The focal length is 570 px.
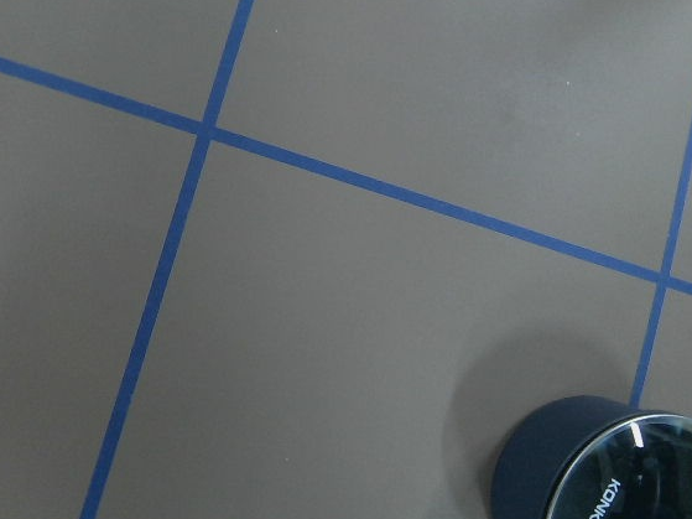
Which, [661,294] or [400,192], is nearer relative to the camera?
[400,192]

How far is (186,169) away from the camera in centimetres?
41.7

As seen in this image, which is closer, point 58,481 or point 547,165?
point 58,481

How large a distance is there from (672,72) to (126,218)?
47.3 cm

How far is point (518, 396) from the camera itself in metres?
0.469

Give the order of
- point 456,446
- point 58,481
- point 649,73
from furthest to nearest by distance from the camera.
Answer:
1. point 649,73
2. point 456,446
3. point 58,481

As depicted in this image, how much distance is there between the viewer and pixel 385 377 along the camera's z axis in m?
0.446

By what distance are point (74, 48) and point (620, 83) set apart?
435 millimetres

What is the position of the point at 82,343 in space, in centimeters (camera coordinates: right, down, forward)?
(-18.3, 5.9, 39.9)

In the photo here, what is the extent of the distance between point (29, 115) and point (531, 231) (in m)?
0.387

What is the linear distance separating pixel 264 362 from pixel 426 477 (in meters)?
0.158

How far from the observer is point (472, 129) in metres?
0.464

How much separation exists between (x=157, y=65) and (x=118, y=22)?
0.039 metres

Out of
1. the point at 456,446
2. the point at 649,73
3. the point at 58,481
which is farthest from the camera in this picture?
the point at 649,73

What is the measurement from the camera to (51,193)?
397 mm

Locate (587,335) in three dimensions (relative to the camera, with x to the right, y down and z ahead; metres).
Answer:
(0.203, 0.064, 0.484)

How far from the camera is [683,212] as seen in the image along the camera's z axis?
506 millimetres

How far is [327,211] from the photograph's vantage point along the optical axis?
0.438 meters

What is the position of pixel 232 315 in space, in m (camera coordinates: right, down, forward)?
(-0.084, 0.041, 0.422)

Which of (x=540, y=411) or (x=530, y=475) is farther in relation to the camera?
(x=540, y=411)

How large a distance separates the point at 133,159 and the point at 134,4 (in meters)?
0.110

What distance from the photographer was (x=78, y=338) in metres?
0.399

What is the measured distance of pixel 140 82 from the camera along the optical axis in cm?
41.1
